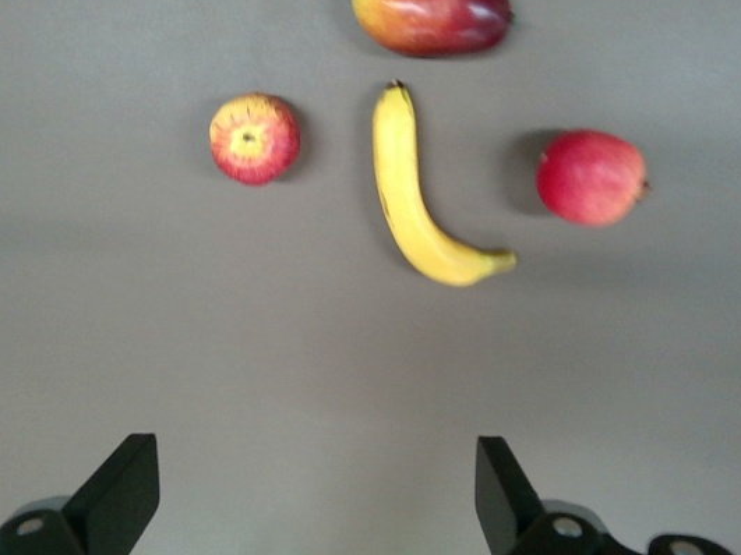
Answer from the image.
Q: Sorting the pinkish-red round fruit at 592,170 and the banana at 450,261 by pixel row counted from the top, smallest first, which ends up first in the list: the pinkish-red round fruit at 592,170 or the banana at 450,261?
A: the pinkish-red round fruit
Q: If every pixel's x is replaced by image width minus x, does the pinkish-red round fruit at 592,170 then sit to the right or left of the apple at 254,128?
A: left
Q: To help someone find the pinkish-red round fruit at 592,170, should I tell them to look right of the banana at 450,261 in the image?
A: yes
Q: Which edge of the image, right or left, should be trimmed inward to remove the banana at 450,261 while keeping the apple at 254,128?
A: right
